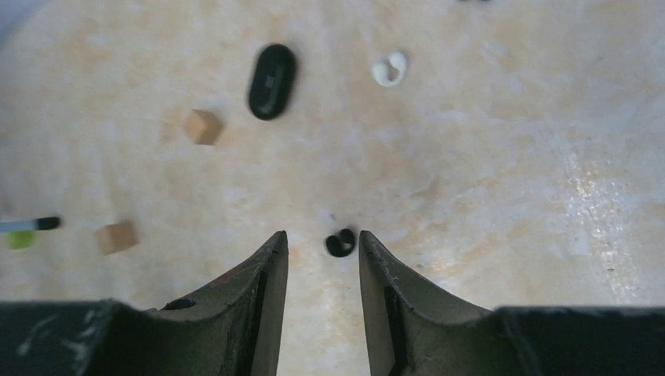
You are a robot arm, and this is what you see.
For alignment with the white earbud seen at (395, 59), the direction of travel is right.
Along where the gripper points, the separation between its tips and the white earbud seen at (395, 59) is 16.0 centimeters.
